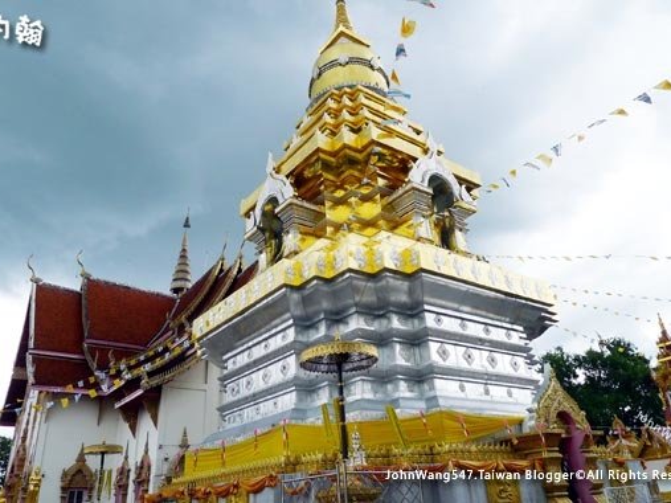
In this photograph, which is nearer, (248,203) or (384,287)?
(384,287)

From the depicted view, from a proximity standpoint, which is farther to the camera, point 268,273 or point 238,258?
point 238,258

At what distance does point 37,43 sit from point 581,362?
31.4 m

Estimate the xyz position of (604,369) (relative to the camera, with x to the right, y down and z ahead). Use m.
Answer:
(15.09, 6.65, 30.84)

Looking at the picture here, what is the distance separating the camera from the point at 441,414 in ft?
22.9

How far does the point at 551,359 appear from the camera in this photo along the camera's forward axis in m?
31.9

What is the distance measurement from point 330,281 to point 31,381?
13.4 metres

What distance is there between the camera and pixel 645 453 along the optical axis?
1182 centimetres

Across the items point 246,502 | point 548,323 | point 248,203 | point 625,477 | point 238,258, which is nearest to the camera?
point 246,502

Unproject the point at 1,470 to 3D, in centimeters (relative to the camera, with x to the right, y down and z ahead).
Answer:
(-2232, 1466, 3661)

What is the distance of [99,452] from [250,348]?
8.35m

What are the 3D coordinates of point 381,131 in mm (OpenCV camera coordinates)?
(918, -2375, 10862)

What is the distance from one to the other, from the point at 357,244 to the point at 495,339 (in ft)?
9.52

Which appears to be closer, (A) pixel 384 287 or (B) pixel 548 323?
(A) pixel 384 287

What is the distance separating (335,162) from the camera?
10.8m

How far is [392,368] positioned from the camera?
8316mm

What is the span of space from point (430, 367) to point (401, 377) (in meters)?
0.47

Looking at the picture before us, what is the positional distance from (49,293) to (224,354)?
526 inches

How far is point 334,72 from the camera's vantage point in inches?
538

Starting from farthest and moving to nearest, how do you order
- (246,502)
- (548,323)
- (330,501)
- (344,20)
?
(344,20)
(548,323)
(246,502)
(330,501)

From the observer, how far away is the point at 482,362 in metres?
8.95

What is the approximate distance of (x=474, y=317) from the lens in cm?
927

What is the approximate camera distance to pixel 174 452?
1506 cm
